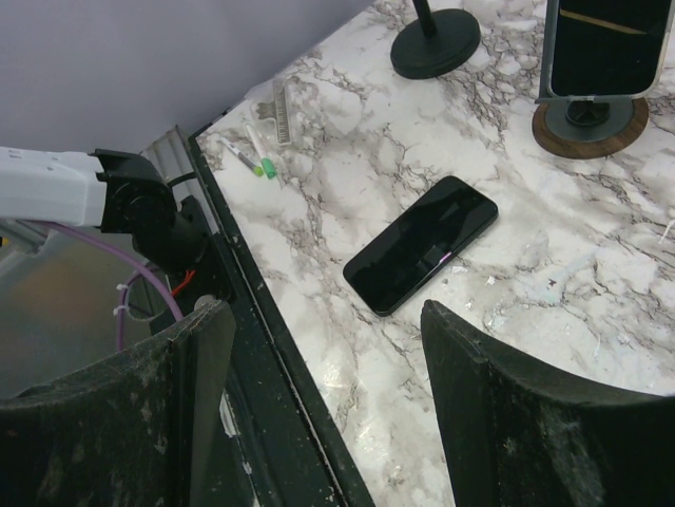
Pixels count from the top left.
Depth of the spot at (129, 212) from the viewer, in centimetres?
40.0 centimetres
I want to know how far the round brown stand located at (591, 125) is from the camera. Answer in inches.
14.5 inches
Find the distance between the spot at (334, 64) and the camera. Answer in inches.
23.5 inches
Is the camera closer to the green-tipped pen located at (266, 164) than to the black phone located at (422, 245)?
no
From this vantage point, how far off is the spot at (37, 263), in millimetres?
661 millimetres
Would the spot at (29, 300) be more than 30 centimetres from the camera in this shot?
yes
